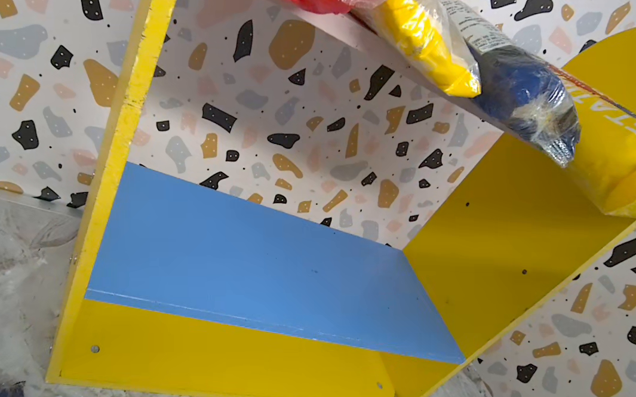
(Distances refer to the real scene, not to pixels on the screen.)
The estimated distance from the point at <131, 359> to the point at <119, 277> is 5.5 inches.
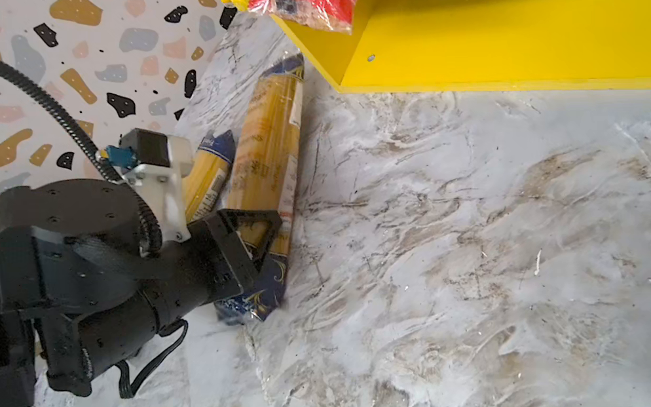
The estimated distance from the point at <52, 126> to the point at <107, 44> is 5.5 inches.
